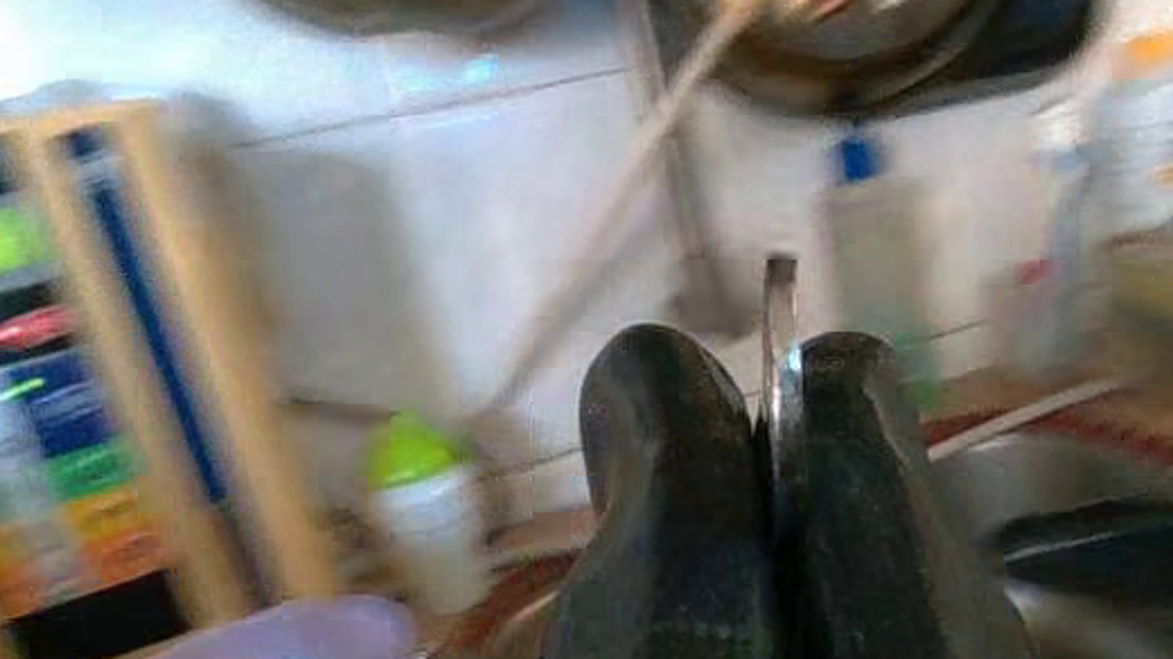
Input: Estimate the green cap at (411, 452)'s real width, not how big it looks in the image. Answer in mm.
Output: 40mm
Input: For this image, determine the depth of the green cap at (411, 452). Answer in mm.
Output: 481mm
